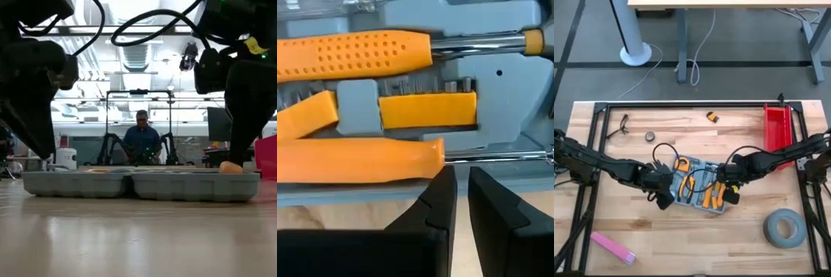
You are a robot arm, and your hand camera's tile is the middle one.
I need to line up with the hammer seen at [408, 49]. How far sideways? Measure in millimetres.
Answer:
Left by 29 mm.
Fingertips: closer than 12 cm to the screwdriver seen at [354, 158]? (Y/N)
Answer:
Y.
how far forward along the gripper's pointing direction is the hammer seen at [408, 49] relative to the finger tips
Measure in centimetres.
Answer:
3.3 cm.
